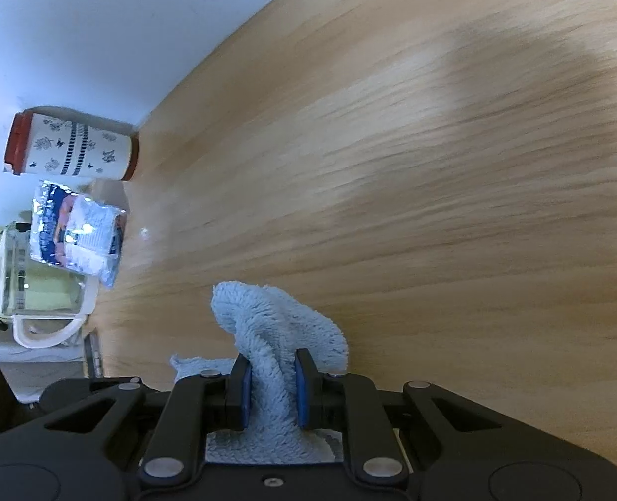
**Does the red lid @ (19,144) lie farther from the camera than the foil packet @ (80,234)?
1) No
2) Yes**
1

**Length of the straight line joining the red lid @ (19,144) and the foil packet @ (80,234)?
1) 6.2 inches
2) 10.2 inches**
1

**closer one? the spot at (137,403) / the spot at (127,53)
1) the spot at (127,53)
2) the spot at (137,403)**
2

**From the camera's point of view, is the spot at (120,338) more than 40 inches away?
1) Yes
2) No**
2

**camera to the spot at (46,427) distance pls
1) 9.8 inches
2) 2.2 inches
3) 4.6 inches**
2

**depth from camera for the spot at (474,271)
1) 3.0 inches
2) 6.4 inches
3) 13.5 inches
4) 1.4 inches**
2

